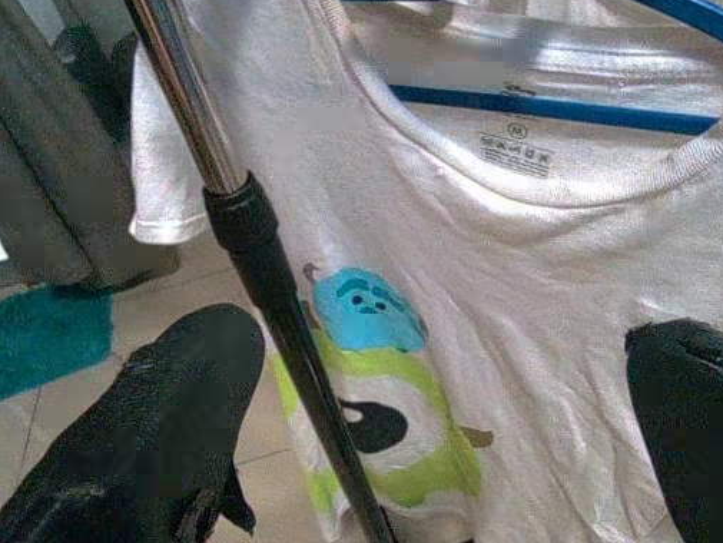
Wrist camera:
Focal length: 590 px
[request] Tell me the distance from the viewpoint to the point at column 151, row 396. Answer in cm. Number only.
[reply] 7.1
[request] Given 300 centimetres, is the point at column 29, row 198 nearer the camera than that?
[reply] Yes.
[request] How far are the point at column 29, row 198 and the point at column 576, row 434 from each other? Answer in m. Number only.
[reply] 1.180
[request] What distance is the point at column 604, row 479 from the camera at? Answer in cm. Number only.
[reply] 40.0
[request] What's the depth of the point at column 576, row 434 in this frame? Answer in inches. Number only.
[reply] 15.4
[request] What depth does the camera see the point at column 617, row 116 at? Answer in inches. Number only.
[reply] 9.7
